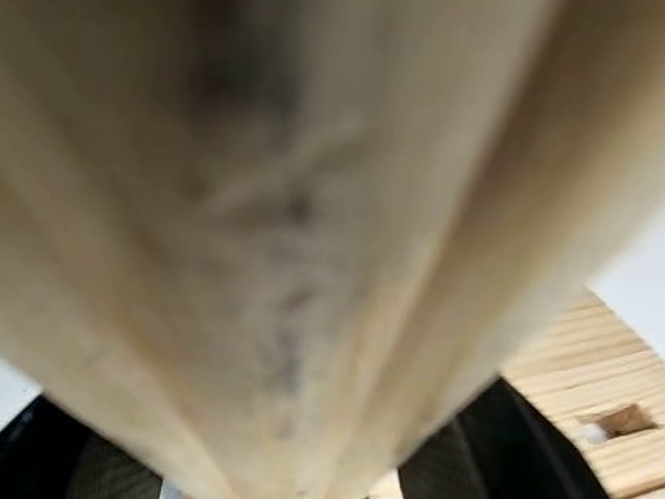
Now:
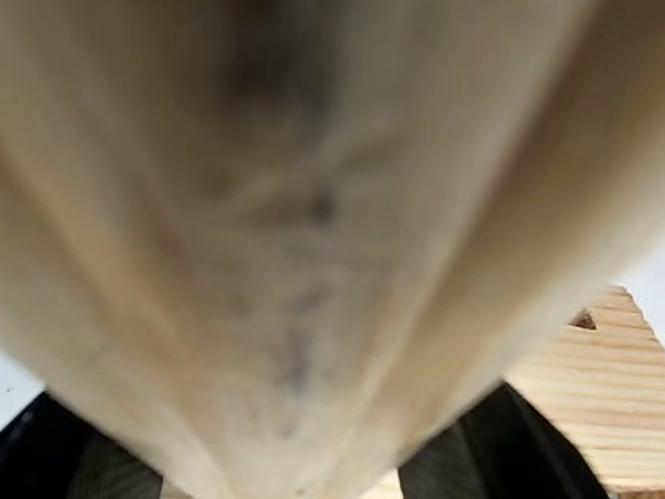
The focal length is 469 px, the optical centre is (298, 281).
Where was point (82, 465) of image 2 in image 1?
on the gripper
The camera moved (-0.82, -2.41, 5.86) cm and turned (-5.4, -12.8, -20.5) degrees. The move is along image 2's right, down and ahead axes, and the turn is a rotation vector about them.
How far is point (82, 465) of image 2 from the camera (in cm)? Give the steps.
Match in image 1: it moves with the camera, so can't triangulate
Estimated depth ≈ 6.2 cm
